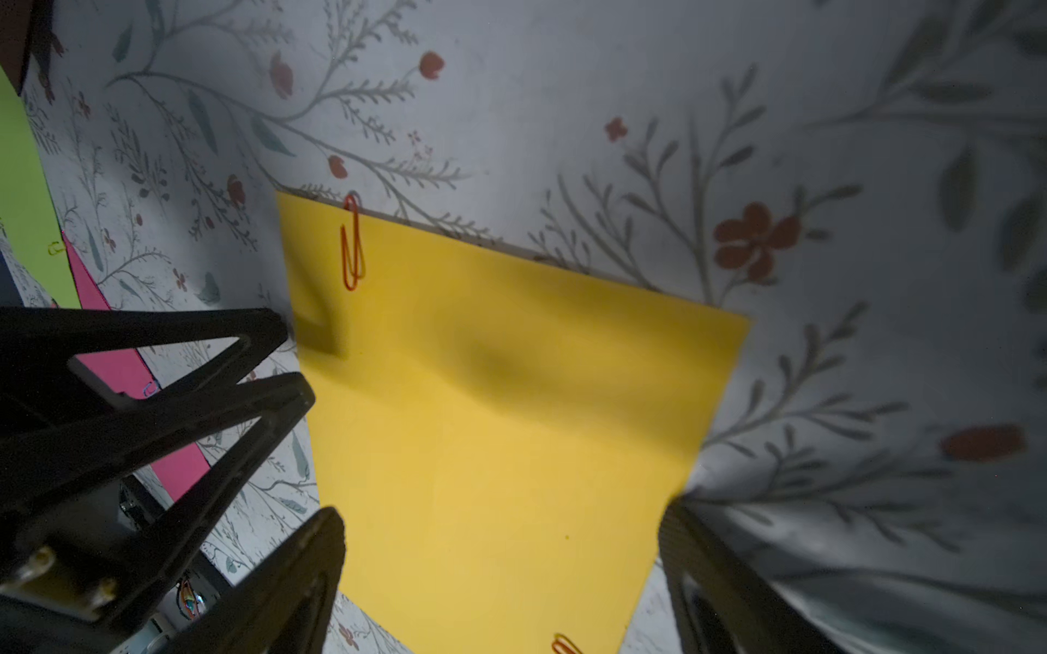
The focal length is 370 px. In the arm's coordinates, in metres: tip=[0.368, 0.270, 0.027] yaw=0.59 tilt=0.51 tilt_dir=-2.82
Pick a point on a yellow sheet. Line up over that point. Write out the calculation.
Yellow sheet: pixel (518, 387)
Spot straight below the gripper: (540, 479)
Offset right in the image ≈ -0.007 m
Offset up in the image ≈ 0.027 m
Image right, in the arm's axes = (cos(yaw), sin(yaw)) = (cos(0.59), sin(0.59)) = (0.831, 0.556)
Image up, in the arm's axes = (-sin(yaw), cos(yaw)) = (-0.556, 0.831)
Move = offset right × image right + offset up × image up = -0.007 × (0.831, 0.556) + 0.027 × (-0.556, 0.831) = (-0.021, 0.019) m
New position = tip + move = (0.368, 0.270) + (-0.021, 0.019) = (0.347, 0.289) m
Distance to move = √((-0.021)² + 0.019²) = 0.028 m
Lined up already (within 0.02 m)? 0.028 ≥ 0.02, so no
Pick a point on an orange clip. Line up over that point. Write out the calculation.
Orange clip: pixel (354, 268)
Spot straight below the gripper: (540, 479)
Offset right in the image ≈ -0.068 m
Offset up in the image ≈ 0.054 m
Image right, in the arm's axes = (cos(yaw), sin(yaw)) = (cos(0.59), sin(0.59)) = (0.831, 0.556)
Image up, in the arm's axes = (-sin(yaw), cos(yaw)) = (-0.556, 0.831)
Move = offset right × image right + offset up × image up = -0.068 × (0.831, 0.556) + 0.054 × (-0.556, 0.831) = (-0.087, 0.007) m
New position = tip + move = (0.368, 0.270) + (-0.087, 0.007) = (0.281, 0.277) m
Distance to move = √((-0.087)² + 0.007²) = 0.087 m
Lined up already (within 0.02 m)? 0.087 ≥ 0.02, so no
